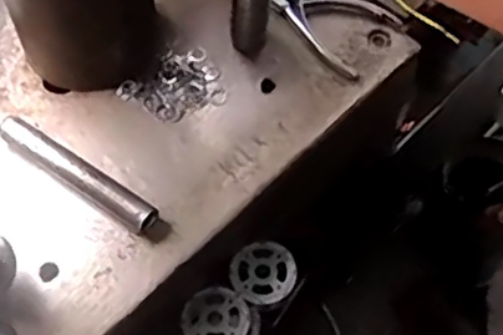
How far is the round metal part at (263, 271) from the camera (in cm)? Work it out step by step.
Endpoints: (228, 275), (299, 275)
Actual size ≈ 5.5 cm
Size in pixels = 299 − 228 = 71 px
Focal length ≈ 750 px
Distance = focal length × actual size ÷ size in pixels = 750 × 5.5 ÷ 71 = 58.1 cm
